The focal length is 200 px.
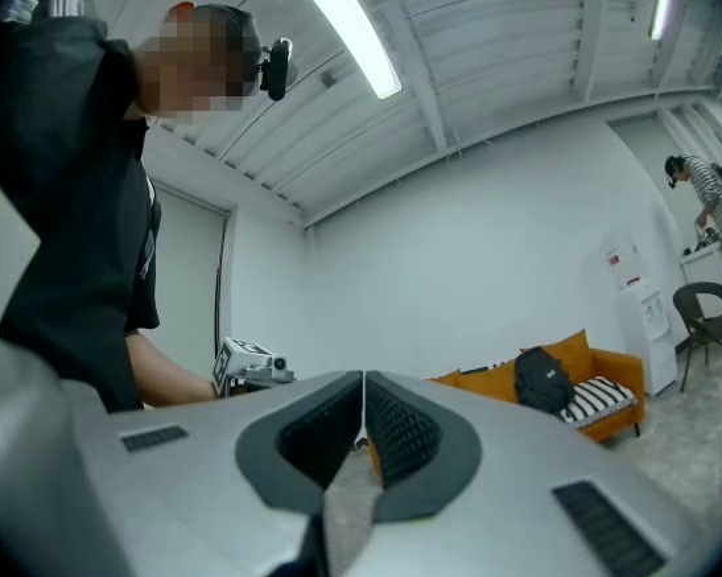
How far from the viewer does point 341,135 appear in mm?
1558

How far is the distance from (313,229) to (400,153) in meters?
1.426

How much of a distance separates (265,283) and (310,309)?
25.01 inches

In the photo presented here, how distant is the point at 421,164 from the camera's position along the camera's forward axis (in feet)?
5.949

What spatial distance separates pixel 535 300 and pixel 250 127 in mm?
2757

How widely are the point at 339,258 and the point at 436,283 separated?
3.649 ft

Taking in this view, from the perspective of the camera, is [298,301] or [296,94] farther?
[298,301]

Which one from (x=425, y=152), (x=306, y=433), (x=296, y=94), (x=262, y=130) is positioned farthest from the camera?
(x=425, y=152)

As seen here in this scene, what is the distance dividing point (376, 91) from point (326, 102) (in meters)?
0.523

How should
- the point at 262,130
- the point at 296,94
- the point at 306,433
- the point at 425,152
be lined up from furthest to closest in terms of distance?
the point at 425,152 → the point at 262,130 → the point at 296,94 → the point at 306,433

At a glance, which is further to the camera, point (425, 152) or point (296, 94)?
point (425, 152)

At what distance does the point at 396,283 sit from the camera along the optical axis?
1.899 m

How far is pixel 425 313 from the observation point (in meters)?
1.724

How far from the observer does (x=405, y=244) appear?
1917 mm

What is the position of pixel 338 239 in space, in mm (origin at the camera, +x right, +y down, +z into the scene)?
(-268, -582, 2327)

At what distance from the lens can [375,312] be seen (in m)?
1.952

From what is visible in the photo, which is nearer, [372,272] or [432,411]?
[432,411]

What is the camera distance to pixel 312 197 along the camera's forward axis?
90.66 inches

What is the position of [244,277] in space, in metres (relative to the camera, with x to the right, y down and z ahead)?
(-1.014, -0.082, 1.604)

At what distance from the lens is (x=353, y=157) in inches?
72.50

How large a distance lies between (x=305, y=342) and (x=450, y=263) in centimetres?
162.9

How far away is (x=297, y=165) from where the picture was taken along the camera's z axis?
179.9 centimetres

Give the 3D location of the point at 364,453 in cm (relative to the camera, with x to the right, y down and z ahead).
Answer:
(3.6, 161.5, 166.8)
